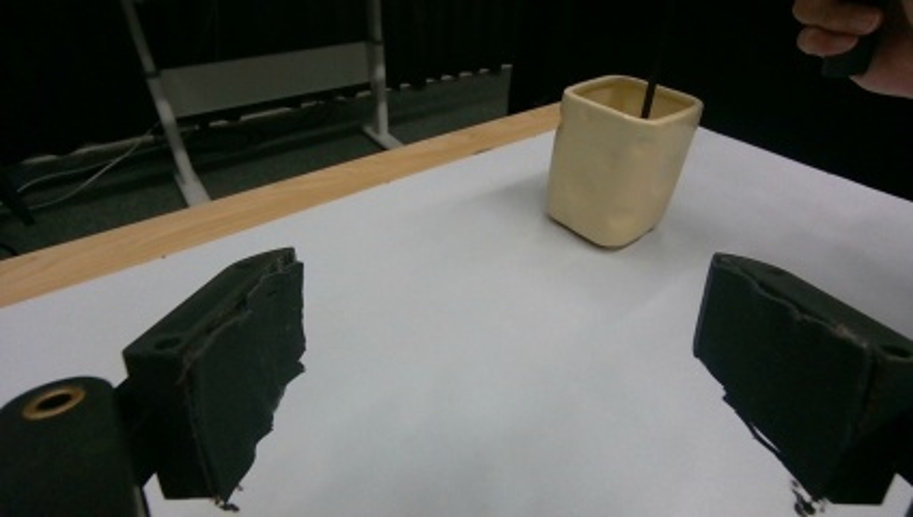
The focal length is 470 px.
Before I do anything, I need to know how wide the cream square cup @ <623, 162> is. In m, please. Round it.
0.10 m
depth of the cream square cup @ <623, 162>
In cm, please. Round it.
33 cm
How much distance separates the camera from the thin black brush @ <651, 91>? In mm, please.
344 mm
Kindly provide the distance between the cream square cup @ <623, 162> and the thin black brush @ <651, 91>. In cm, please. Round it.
6 cm
